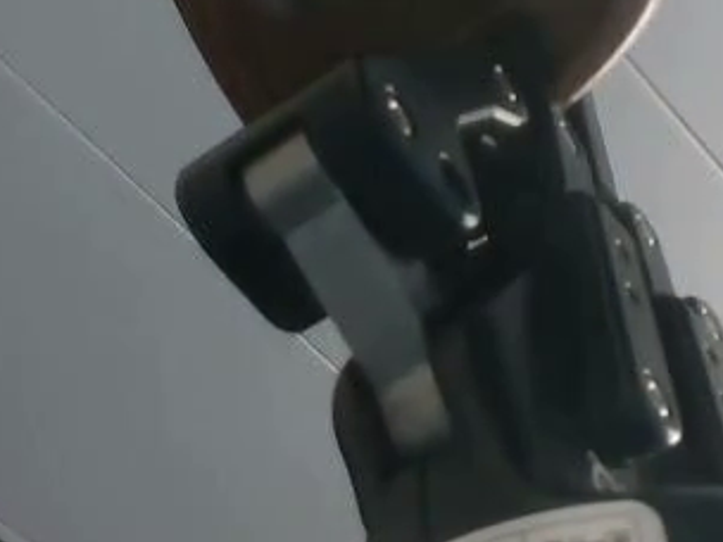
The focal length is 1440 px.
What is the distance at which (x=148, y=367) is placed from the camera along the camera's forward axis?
728 mm

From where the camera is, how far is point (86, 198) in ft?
2.183

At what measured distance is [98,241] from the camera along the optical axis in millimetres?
680

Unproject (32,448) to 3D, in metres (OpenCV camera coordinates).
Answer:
(-0.171, 0.092, 0.748)

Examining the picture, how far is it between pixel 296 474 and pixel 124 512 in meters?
0.095

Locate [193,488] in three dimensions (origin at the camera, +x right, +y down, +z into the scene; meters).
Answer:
(-0.091, 0.118, 0.780)

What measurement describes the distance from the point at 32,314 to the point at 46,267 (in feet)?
0.095

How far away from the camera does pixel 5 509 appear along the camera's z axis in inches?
30.53

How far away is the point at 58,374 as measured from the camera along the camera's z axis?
72.2cm

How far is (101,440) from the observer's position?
750mm

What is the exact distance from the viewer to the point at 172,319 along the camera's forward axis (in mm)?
715

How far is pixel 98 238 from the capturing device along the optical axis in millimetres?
680

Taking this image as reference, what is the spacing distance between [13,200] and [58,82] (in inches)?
2.68

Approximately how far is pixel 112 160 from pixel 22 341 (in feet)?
0.380

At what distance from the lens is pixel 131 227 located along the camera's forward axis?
678 mm

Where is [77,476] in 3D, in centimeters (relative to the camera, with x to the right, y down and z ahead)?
(-15.0, 10.9, 76.1)

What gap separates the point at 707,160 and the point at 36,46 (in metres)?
0.300
